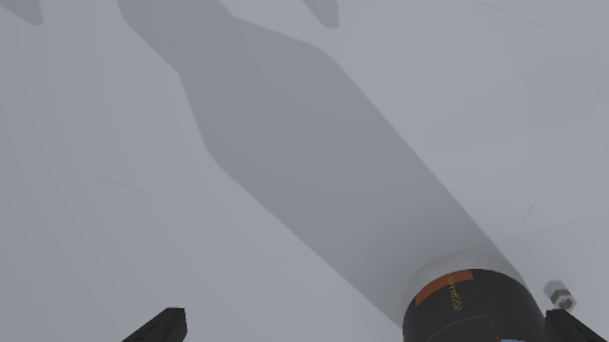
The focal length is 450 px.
Measured against the claw, the nut lies right.
The along-axis distance from the fingertips to the surface at (460, 338) works out to 2.5 cm.
The off-center distance of the surface at (460, 338) from the gripper centerline is 3.5 cm right.
